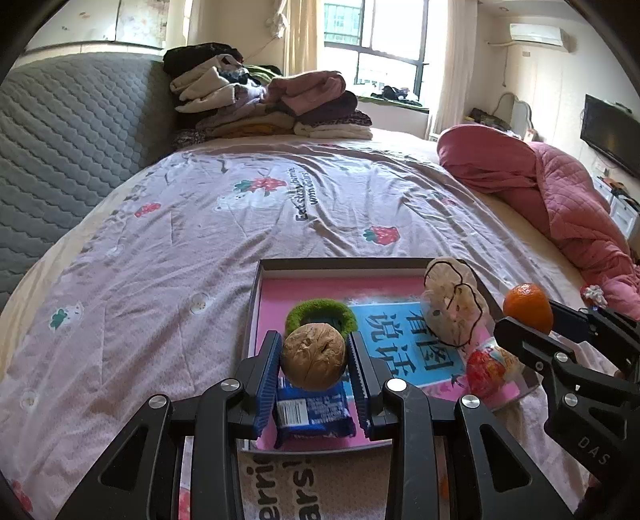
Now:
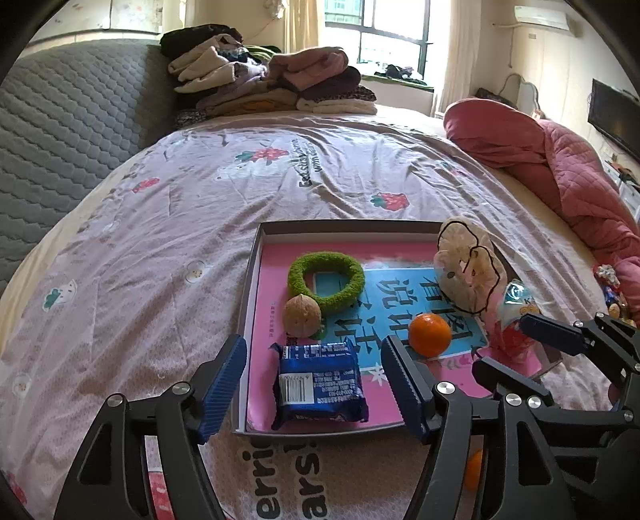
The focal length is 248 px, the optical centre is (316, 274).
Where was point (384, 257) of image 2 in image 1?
[374, 293]
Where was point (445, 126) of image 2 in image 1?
[438, 152]
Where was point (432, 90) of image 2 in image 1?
[427, 111]
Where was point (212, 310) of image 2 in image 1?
[216, 340]
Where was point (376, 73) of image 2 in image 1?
[373, 94]
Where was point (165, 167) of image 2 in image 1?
[166, 191]
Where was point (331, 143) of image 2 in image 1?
[327, 174]
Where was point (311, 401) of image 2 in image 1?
[306, 422]
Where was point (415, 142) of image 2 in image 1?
[408, 170]
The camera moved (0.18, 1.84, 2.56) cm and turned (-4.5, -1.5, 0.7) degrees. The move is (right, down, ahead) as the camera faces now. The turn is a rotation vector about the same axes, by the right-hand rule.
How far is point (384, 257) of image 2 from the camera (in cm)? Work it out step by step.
Match in image 1: (374, 293)
Lens distortion: small
Corrected for the turn = (374, 293) rotated by (4.5, 1.5, -0.7) degrees = (381, 273)
Parallax in y = 273 - 257 = 16 px
Pixels from centre = 273 - 274 = -1 px
Depth = (focal length * move down - pixels from centre * move ahead) / parallax = (248 * 1.84 - (-1) * 2.56) / 16 = (456.32 - (-2.56)) / 16 = 458.88 / 16 = 28.7 cm
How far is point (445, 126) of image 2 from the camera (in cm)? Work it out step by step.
Match in image 1: (438, 152)
Lens distortion: too large to triangulate
Depth ~ 72.3 cm
